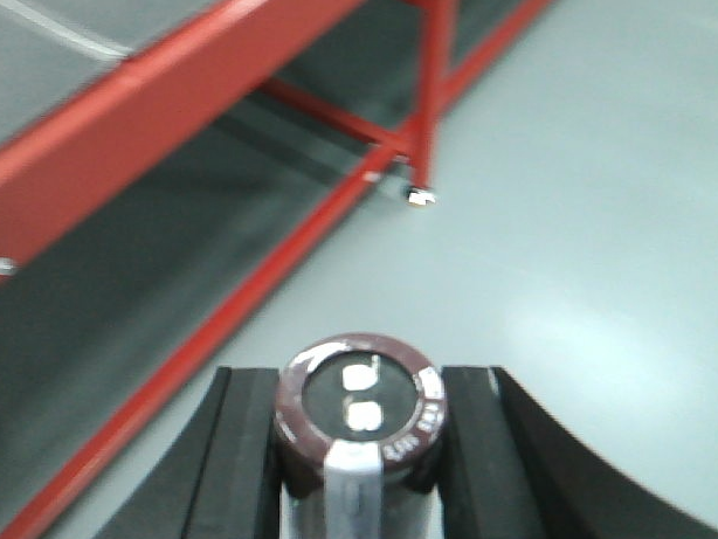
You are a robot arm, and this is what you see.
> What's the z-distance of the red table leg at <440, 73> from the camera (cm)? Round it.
I'd estimate 118 cm.
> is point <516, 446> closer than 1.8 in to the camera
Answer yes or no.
no
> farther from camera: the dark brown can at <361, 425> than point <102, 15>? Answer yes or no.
no
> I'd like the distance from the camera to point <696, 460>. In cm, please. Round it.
Around 111 cm.
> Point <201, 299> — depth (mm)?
1372 mm or so.
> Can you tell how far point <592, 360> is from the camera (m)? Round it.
Depth: 1.24 m.
